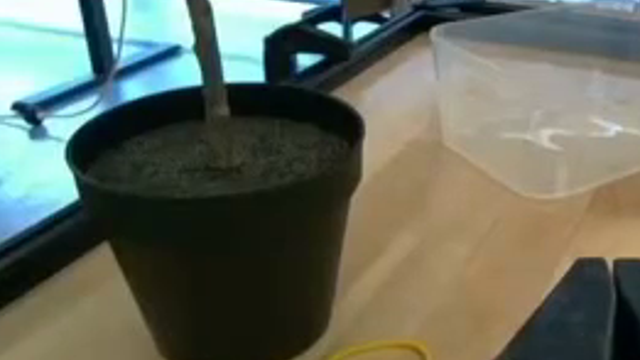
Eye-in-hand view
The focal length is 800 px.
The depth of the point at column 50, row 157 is 2713 mm.
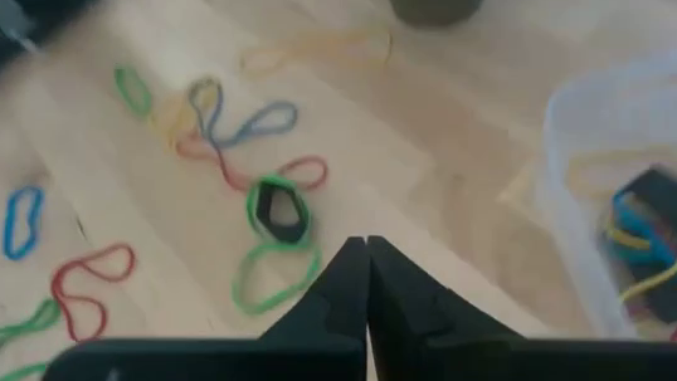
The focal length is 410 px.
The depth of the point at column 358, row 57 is 361 mm.
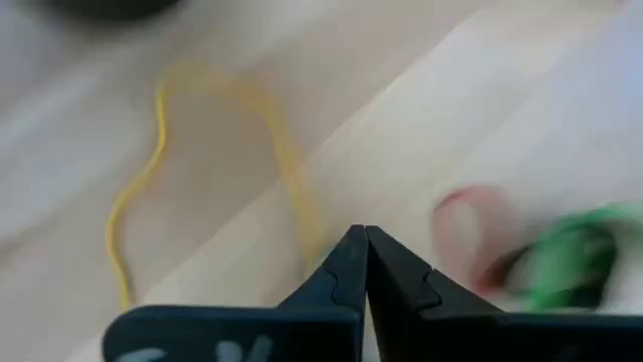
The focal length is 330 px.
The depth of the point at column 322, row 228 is 138 mm.
